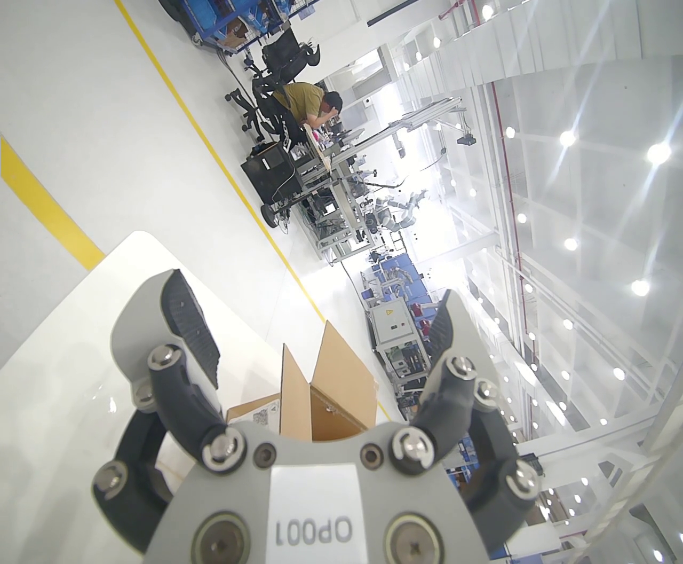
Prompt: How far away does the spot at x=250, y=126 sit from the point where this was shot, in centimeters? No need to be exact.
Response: Roughly 300 centimeters from the viewpoint.

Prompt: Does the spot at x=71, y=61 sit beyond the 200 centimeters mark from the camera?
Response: No

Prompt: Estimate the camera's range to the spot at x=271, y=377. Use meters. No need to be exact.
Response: That's 0.59 meters.

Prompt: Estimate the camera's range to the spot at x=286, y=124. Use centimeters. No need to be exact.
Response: 290 centimeters from the camera.

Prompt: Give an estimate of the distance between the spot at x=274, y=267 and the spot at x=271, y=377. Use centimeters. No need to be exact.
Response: That's roughly 180 centimeters.

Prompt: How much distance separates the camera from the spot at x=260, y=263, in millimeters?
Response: About 2127 millimeters.

